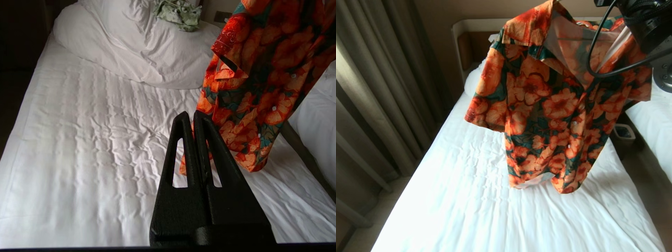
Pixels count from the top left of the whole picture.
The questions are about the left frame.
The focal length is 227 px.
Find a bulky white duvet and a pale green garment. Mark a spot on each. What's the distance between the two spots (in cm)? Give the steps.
Bulky white duvet: at (129, 45), depth ≈ 112.2 cm
Pale green garment: at (178, 12), depth ≈ 109.3 cm
Gap in the image plane ≈ 28.6 cm
Depth gap = 112.2 − 109.3 = 2.9 cm
Distance = √(gap in the image plane² + depth gap²) = √(28.6² + 2.9²) = 28.7 cm
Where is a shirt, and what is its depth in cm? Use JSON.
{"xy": [262, 69], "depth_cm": 50.1}
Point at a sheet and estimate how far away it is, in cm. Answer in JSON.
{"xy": [87, 140], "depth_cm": 83.4}
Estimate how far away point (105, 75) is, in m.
1.167
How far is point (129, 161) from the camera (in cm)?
80.8
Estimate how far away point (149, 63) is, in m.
1.124
